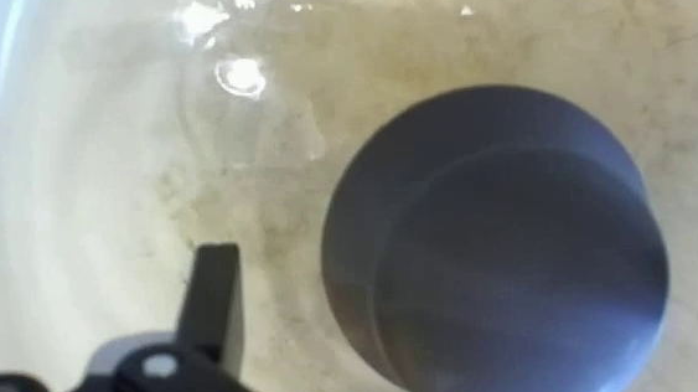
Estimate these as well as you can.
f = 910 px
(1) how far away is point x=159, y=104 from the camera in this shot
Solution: 26.0 cm
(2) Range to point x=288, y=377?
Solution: 28.7 cm
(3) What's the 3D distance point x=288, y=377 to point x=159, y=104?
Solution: 9.5 cm
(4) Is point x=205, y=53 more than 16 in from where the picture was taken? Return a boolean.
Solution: false
